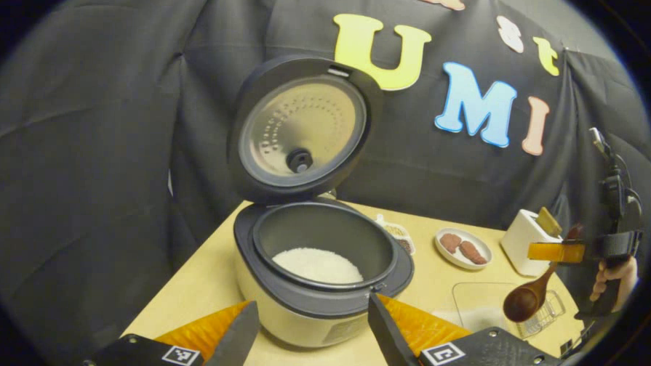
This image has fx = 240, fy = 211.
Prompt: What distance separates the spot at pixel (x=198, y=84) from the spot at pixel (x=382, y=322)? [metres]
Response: 0.919

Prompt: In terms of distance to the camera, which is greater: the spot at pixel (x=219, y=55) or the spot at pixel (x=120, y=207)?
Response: spot at pixel (x=219, y=55)

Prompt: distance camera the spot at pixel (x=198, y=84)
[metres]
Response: 0.692

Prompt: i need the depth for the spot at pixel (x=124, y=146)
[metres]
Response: 0.504

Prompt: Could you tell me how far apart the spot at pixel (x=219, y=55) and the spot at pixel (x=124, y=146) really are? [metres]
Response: 0.486

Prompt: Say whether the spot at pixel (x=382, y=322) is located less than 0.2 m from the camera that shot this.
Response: Yes

